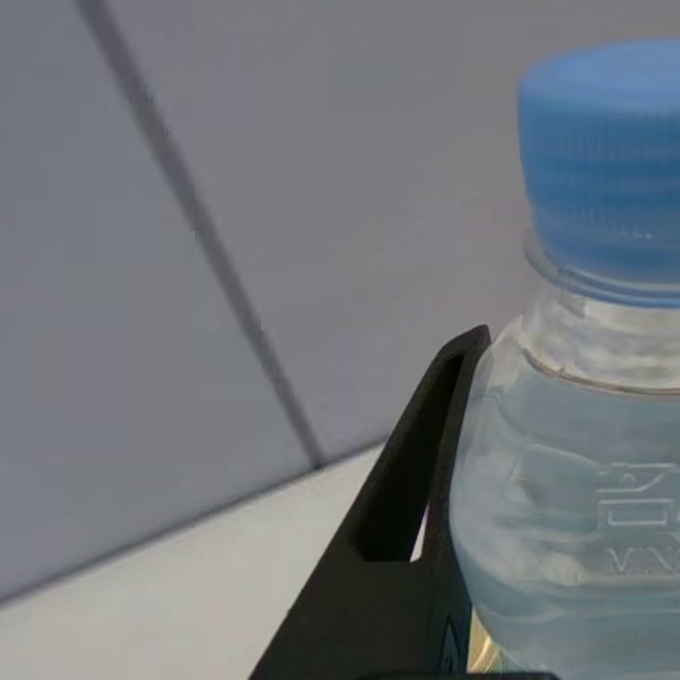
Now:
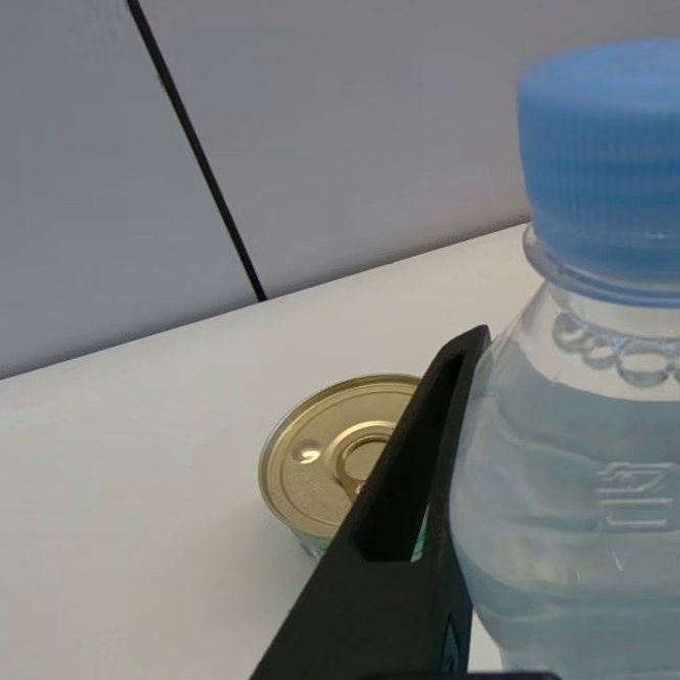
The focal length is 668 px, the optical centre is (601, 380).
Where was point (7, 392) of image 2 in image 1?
[125, 569]
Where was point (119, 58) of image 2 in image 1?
[217, 322]
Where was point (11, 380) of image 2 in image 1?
[127, 557]
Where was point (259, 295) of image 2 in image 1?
[314, 461]
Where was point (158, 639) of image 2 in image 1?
out of view
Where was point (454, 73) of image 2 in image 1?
[472, 284]
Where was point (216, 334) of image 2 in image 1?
[285, 506]
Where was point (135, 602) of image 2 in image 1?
out of view
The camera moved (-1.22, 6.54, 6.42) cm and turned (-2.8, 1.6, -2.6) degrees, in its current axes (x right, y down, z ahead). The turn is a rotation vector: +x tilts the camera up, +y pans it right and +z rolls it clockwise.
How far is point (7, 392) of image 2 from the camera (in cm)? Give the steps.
In image 1: (125, 569)
Lens distortion: too large to triangulate
Depth: about 27.5 cm
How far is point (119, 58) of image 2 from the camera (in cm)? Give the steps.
In image 1: (217, 322)
Lens distortion: too large to triangulate
Depth: about 23.6 cm
